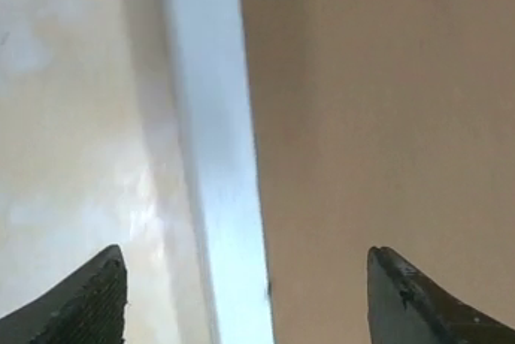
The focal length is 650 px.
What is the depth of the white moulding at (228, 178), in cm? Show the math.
Physical size ≈ 2.2 cm
Edge pixels: (188, 183), (257, 176)
Size in pixels = sqrt((257 - 188)^2 + (183 - 176)^2) = 69 px
Distance from the camera = focal length * physical size / size in pixels = 650 * 2.2 / 69 = 20.7 cm
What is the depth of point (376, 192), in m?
0.213
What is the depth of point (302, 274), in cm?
22.0
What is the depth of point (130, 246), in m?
0.215
